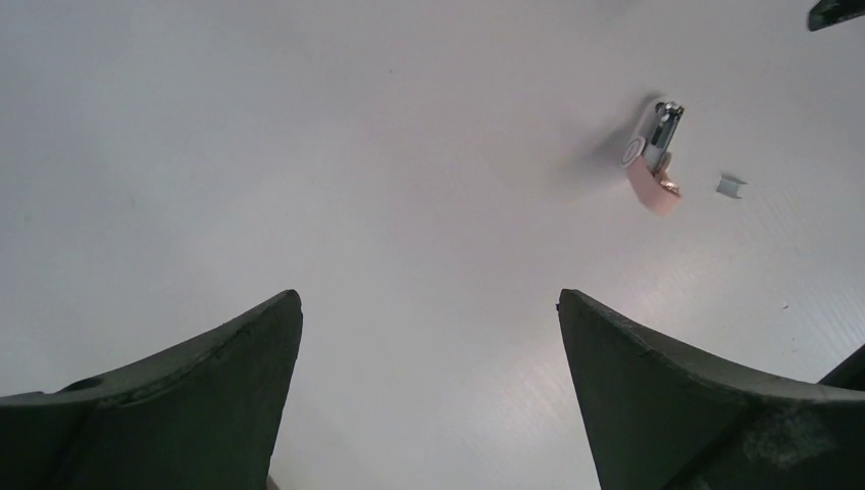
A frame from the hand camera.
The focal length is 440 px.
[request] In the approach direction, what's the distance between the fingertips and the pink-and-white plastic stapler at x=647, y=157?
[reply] The remaining forward travel before the fingers are even with the pink-and-white plastic stapler at x=647, y=157 is 17.2 centimetres.
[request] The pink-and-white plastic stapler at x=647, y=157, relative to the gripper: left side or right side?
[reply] The pink-and-white plastic stapler at x=647, y=157 lies to the gripper's right.
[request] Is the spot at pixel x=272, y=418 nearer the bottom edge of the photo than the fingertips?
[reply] Yes.
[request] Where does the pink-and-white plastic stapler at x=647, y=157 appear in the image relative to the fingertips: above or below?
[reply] The pink-and-white plastic stapler at x=647, y=157 appears above the fingertips in the image.
